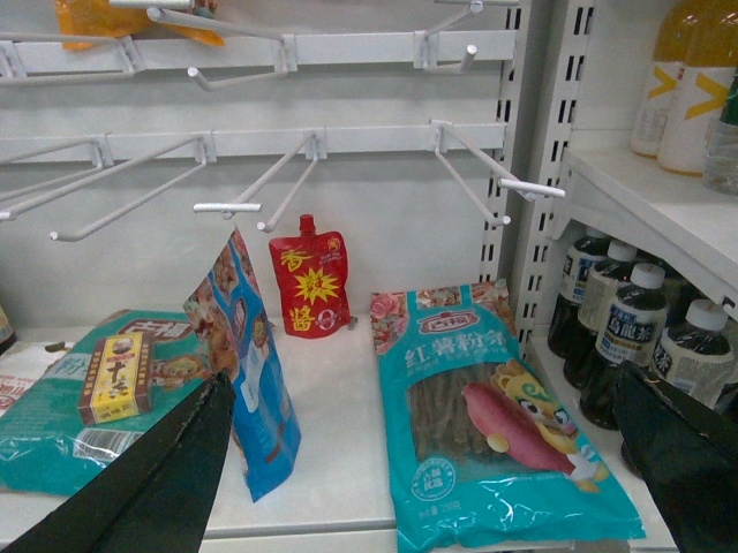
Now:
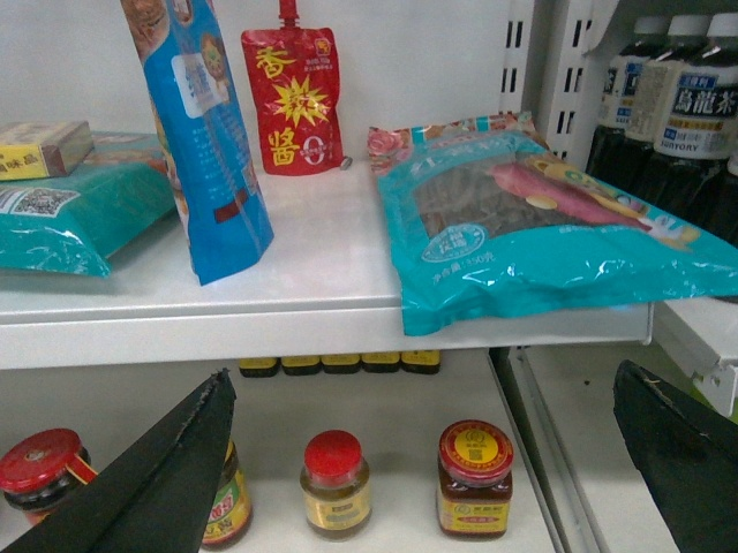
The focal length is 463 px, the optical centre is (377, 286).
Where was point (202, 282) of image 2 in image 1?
[254, 499]
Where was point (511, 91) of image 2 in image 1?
[489, 260]
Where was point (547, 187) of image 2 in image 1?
[503, 420]
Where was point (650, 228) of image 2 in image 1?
[574, 468]
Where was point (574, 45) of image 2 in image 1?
[540, 229]
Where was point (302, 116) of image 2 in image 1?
[317, 296]
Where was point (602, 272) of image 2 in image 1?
[533, 521]
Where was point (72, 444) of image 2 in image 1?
out of view
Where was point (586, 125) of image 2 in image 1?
[551, 287]
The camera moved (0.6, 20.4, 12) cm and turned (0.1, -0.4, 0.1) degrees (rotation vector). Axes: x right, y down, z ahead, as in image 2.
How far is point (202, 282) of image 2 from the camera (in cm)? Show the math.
Match in image 1: (254, 499)
Lens distortion: small
With the camera's turn undone = (254, 499) rotated by (-0.1, 0.4, -0.1) degrees = (258, 500)
Parallax in y = 500 - 282 = 218 px
Pixels from centre = 500 - 286 = 214 px
Depth = (focal length * move down - pixels from centre * move ahead) / parallax = (463 * 20.4 - 214 * 12) / 218 = (9445.2 - 2568) / 218 = 6877.2 / 218 = 31.5 cm
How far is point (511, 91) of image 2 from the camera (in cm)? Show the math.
Match in image 1: (489, 260)
Lens distortion: small
With the camera's turn undone = (489, 260) rotated by (-0.1, 0.4, -0.1) degrees = (492, 261)
Parallax in y = 261 - 91 = 170 px
Pixels from centre = 261 - 286 = -25 px
Depth = (focal length * move down - pixels from centre * move ahead) / parallax = (463 * 20.4 - (-25) * 12) / 170 = (9445.2 - (-300)) / 170 = 9745.2 / 170 = 57.3 cm
